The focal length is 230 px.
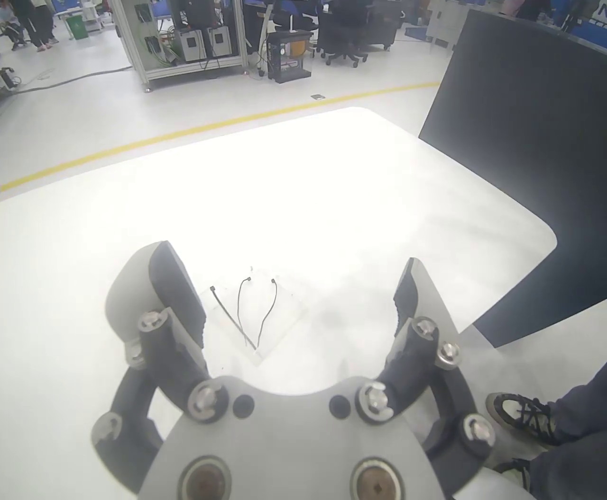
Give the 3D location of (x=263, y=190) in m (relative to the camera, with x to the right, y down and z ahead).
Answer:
(-0.058, -0.113, 0.425)

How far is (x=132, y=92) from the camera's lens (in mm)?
2409

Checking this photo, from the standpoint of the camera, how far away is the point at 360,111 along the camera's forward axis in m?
0.638

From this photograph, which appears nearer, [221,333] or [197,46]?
[221,333]

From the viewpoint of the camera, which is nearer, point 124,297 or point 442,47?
point 124,297

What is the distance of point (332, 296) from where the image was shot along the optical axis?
0.297 meters

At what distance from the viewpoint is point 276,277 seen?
311mm

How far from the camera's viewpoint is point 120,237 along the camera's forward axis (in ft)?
1.147

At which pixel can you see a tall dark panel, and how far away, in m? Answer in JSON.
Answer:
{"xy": [521, 143], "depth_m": 0.545}

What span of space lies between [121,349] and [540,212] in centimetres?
94.0

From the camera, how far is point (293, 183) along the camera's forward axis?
438 millimetres

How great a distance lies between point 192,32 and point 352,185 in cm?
308.7

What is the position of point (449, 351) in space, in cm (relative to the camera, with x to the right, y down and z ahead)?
(5.5, 3.6, 7.8)

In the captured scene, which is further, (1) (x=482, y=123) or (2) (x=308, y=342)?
(1) (x=482, y=123)

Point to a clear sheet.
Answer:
(284, 314)

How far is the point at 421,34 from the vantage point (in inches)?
158.33

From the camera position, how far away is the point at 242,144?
52.1cm

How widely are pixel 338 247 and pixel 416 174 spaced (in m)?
0.267

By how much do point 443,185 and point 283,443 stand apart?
20.57 inches
